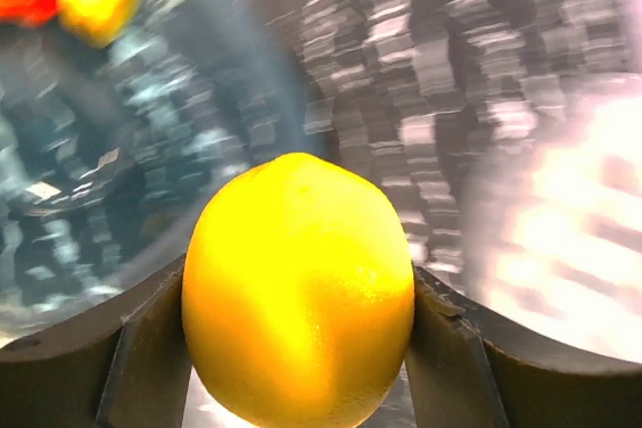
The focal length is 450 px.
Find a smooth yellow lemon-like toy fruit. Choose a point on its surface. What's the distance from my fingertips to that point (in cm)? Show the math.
Where the fingertips would meet: at (301, 269), depth ~ 14.9 cm
Smooth yellow lemon-like toy fruit: at (298, 276), depth ~ 10.0 cm
Ahead = object depth - fingertip depth = 10.0 - 14.9 = -4.9 cm
Right of the fingertips ~ 0.0 cm
Down from the fingertips ~ -0.5 cm
Total distance = sqrt(ahead**2 + right**2 + down**2) = sqrt((-4.9)**2 + 0.0**2 + (-0.5)**2) = 4.9 cm
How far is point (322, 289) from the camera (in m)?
0.100
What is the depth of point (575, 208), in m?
0.502
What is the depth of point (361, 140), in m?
0.388
